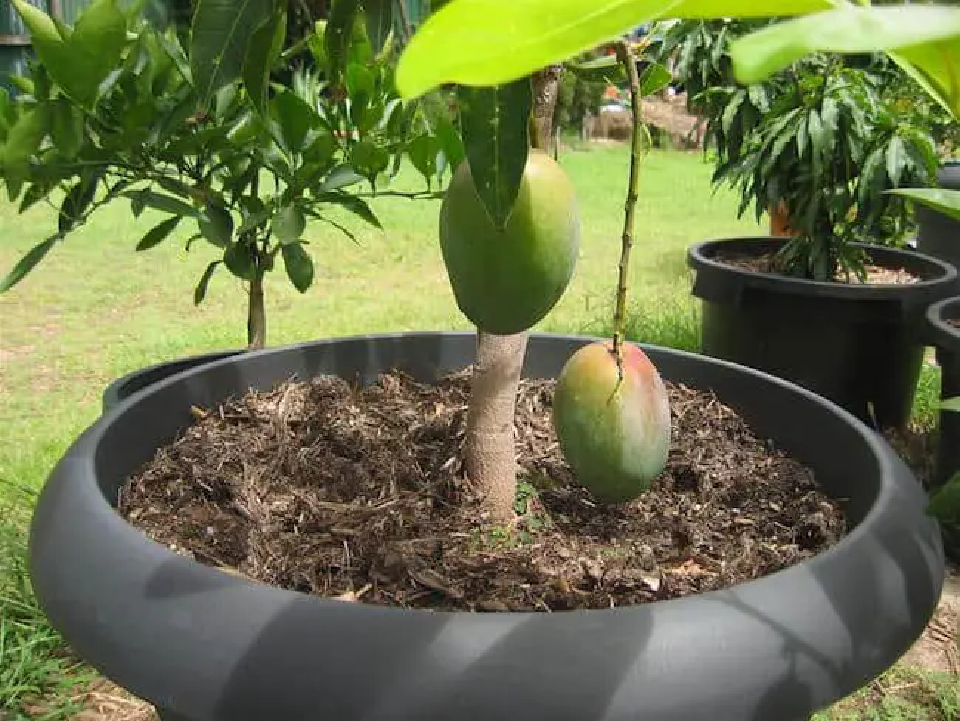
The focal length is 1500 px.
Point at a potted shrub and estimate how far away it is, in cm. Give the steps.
Location: (830, 220)
Opposite edges: (804, 58), (848, 409)
Span in the image = sqrt((848 - 804)**2 + (409 - 58)**2) = 354 px
Actual span ~ 56.2 cm
Depth = focal length * actual span / span in the image = 1500 * 56.2 / 354 = 238.1 cm
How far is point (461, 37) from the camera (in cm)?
69.8
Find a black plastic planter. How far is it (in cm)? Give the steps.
Location: (821, 327)
Opposite edges: (694, 294), (922, 350)
Span in the image = sqrt((922 - 694)**2 + (350 - 294)**2) = 235 px
Actual span ~ 35.3 cm
Depth = focal length * actual span / span in the image = 1500 * 35.3 / 235 = 225.3 cm
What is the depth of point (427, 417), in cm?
147.8
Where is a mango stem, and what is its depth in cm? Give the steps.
Location: (628, 206)
Opposite edges: (619, 383), (628, 46)
Span in the image = sqrt((628 - 619)**2 + (383 - 46)**2) = 337 px
Actual span ~ 23.0 cm
Depth = focal length * actual span / span in the image = 1500 * 23.0 / 337 = 102.4 cm
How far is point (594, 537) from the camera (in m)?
1.295
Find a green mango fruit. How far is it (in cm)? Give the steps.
Location: (513, 250)
Opposite edges: (483, 330), (542, 151)
Span in the image = sqrt((542 - 483)**2 + (330 - 151)**2) = 188 px
Actual span ~ 12.5 cm
Depth = focal length * actual span / span in the image = 1500 * 12.5 / 188 = 99.7 cm
